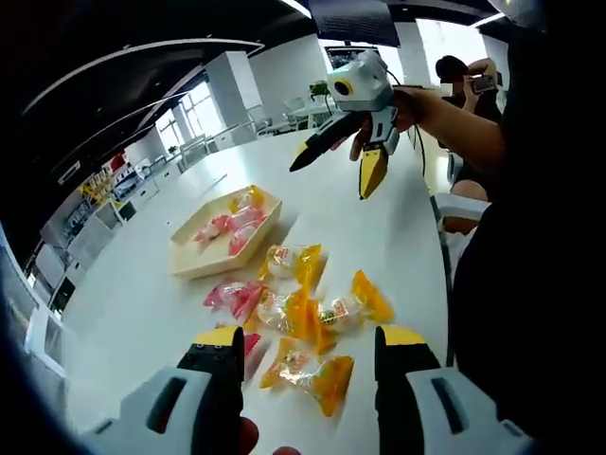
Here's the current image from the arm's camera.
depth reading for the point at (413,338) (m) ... 0.076
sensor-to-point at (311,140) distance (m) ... 0.277
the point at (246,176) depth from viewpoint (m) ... 0.522
